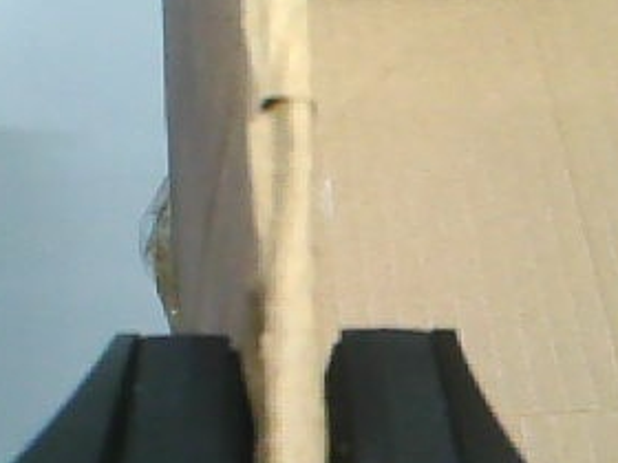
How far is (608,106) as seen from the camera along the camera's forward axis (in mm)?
340

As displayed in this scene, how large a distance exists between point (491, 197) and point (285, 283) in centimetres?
23.3

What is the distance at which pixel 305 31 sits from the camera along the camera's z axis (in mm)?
114

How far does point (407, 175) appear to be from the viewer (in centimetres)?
33.6

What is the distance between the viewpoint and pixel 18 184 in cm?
117.4

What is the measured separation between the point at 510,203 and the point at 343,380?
231mm

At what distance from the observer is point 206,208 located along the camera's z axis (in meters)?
0.14

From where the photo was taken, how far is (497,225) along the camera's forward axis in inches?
12.59

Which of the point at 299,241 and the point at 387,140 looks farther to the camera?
the point at 387,140

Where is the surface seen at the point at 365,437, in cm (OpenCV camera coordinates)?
(0.5, 1.7, 9.4)

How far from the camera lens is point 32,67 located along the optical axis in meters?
1.25

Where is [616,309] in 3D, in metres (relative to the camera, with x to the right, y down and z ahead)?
(0.085, 0.021, 0.311)

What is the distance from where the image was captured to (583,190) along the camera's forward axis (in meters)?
0.33

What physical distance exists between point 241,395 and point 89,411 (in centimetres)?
1.4

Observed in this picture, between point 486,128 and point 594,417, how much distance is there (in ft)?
0.30

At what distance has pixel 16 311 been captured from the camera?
112.6cm

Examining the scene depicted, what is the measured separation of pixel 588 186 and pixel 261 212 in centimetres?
24.4

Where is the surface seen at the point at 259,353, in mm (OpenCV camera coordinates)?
(-5, 11, 101)

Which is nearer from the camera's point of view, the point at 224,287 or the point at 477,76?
the point at 224,287
